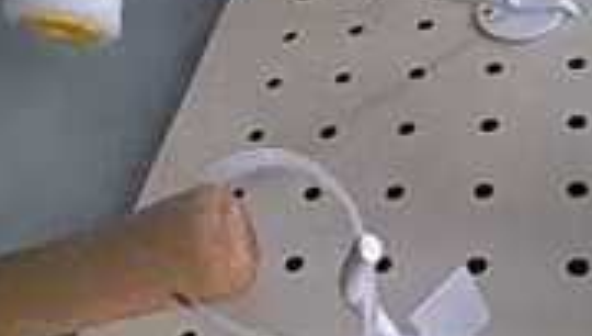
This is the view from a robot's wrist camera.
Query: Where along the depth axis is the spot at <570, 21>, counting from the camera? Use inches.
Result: About 10 inches from the camera.
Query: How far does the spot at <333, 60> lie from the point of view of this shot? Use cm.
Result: The camera is 29 centimetres from the spot at <333, 60>.
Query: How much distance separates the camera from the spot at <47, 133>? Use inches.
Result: It's about 14 inches away.
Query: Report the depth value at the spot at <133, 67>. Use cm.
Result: The camera is 38 centimetres from the spot at <133, 67>.
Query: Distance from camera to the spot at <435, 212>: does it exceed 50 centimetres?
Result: no
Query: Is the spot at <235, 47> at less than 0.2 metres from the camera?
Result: no
